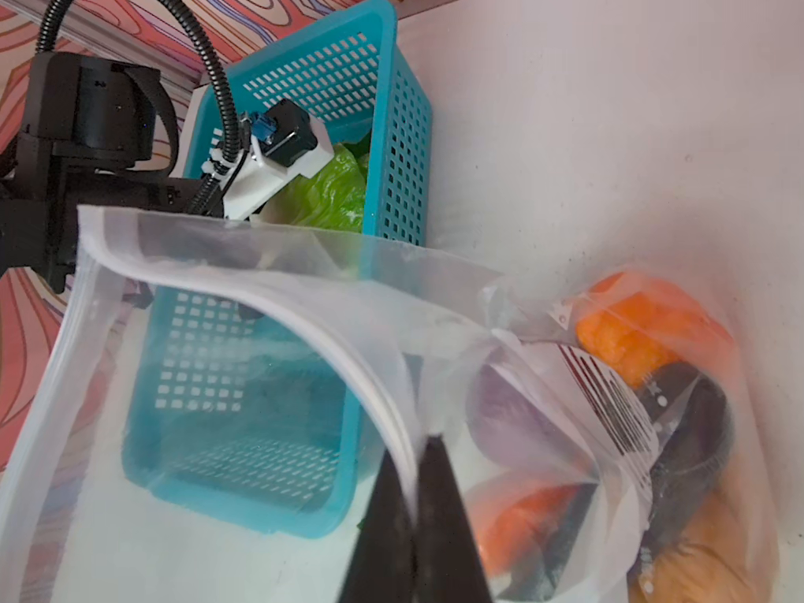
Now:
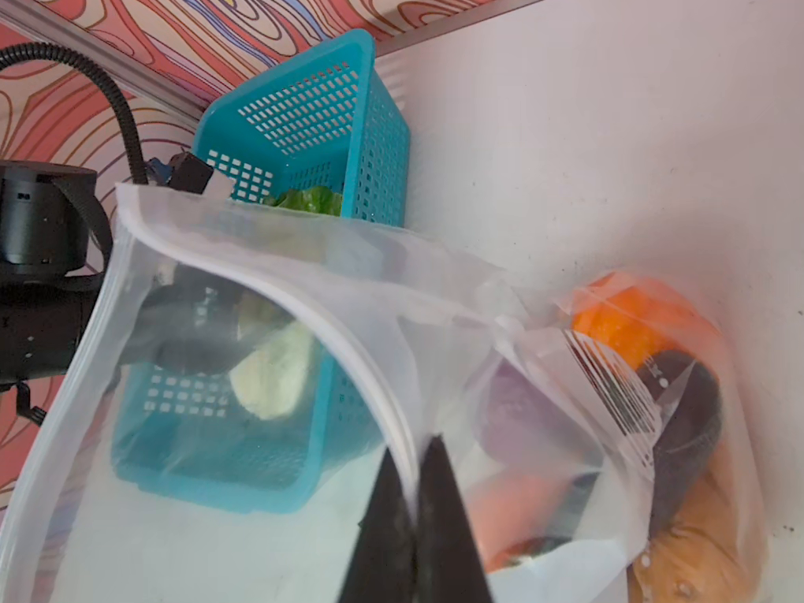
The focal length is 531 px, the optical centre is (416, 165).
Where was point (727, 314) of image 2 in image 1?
[743, 312]
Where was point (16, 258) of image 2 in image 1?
moved
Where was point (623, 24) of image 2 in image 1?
out of view
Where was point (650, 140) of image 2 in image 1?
[664, 124]
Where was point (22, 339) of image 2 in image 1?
moved
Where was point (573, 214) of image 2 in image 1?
[581, 202]
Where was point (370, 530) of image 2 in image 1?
on the gripper
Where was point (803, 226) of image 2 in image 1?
out of view
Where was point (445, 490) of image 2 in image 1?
on the gripper
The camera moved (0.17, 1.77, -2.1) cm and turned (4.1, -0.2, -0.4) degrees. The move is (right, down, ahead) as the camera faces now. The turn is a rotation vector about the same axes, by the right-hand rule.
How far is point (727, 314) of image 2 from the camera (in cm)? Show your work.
Match in image 1: (743, 312)
Lens distortion: small, but non-square pixels can throw off triangulation
Depth ≈ 31.3 cm
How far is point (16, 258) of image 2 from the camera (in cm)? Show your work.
Match in image 1: it moved, so can't triangulate
Depth ≈ 30.6 cm
